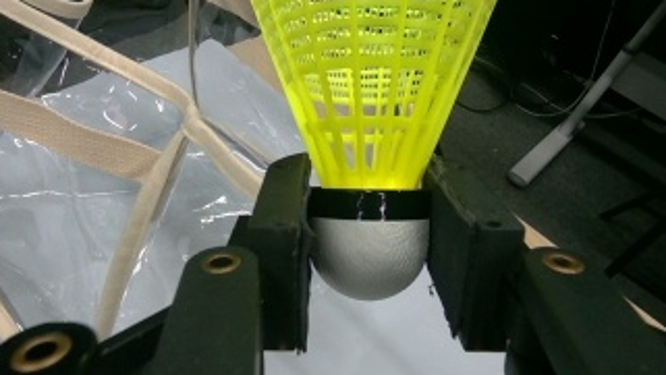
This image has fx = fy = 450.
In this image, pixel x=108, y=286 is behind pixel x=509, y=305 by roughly 14.7 cm.
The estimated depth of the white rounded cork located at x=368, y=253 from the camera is 9.2 cm.
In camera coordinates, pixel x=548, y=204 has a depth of 139.6 cm.
